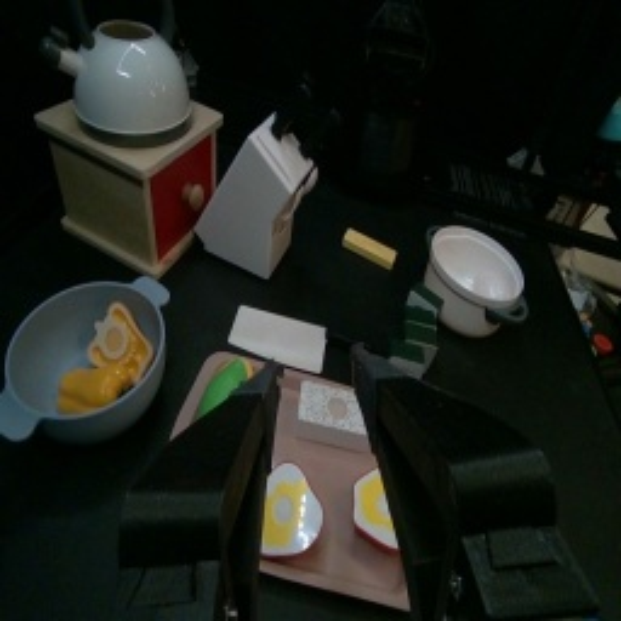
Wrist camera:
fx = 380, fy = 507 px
white pot (x, y)	<474, 272>
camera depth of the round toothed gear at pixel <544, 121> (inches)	not in frame
the food tray at pixel <311, 457> depth from viewpoint (inches)	15
